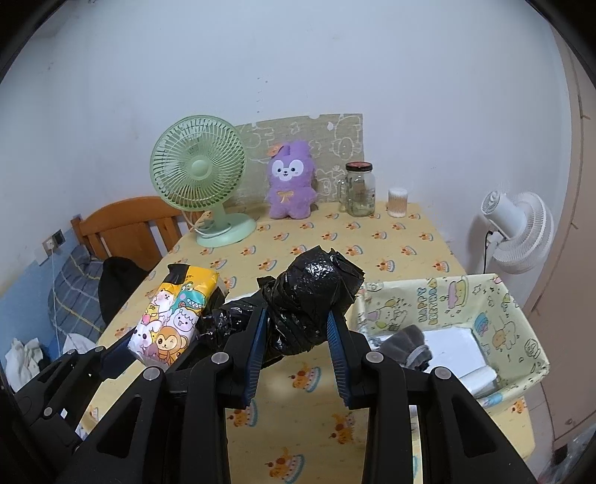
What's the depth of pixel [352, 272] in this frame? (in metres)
~0.124 metres

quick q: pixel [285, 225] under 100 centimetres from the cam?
Yes

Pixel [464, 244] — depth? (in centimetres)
~73.0 centimetres

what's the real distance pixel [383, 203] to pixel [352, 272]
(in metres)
~0.624 metres

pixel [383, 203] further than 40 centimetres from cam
Yes

